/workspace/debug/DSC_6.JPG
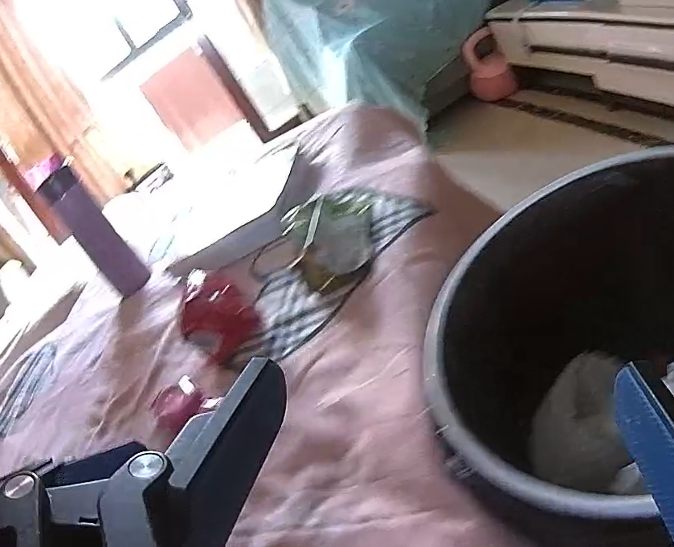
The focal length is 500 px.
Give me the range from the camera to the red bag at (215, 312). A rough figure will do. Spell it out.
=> three hundred eighty-one millimetres
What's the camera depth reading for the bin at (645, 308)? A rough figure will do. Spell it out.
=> two hundred sixty-five millimetres
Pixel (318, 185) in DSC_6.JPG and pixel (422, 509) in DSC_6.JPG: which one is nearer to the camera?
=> pixel (422, 509) in DSC_6.JPG
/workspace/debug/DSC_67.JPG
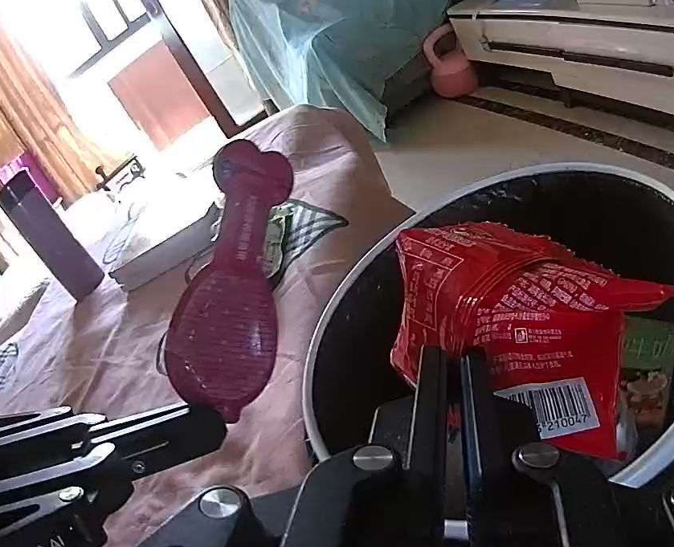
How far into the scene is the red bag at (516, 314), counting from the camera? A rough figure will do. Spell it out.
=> one hundred twenty-four millimetres
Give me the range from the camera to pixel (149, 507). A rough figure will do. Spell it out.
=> two hundred seventy-eight millimetres
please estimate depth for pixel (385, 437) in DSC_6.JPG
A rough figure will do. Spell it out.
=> two hundred thirty millimetres
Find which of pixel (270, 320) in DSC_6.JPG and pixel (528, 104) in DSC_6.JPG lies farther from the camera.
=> pixel (528, 104) in DSC_6.JPG
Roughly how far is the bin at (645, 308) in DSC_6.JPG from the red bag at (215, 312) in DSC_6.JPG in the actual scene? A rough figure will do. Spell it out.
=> three hundred nine millimetres
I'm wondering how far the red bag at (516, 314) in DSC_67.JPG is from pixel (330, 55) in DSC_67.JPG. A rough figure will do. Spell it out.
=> one thousand five hundred eighty-nine millimetres
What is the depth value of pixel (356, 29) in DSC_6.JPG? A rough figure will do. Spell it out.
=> one thousand five hundred eighty-one millimetres
